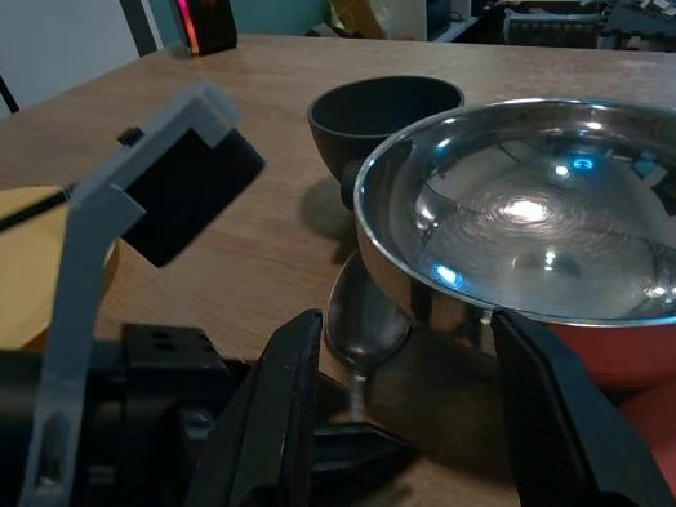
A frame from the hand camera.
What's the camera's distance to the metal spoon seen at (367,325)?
24 cm
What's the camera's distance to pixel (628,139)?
24 cm
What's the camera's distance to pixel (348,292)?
26 cm
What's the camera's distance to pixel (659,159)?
23 cm
